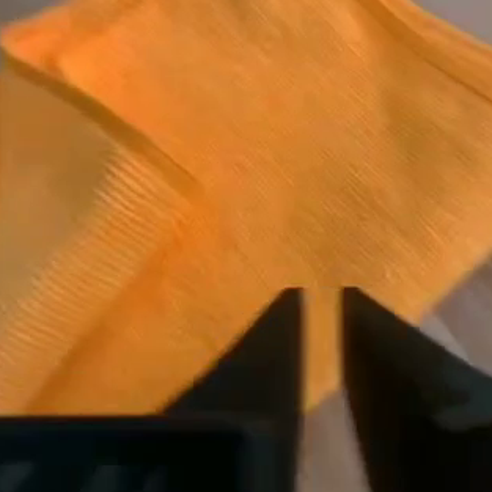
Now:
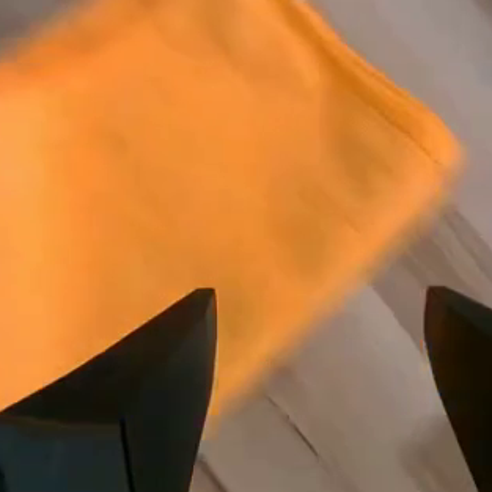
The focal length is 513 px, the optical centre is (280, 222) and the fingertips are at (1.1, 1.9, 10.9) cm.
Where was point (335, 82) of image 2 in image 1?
[394, 46]
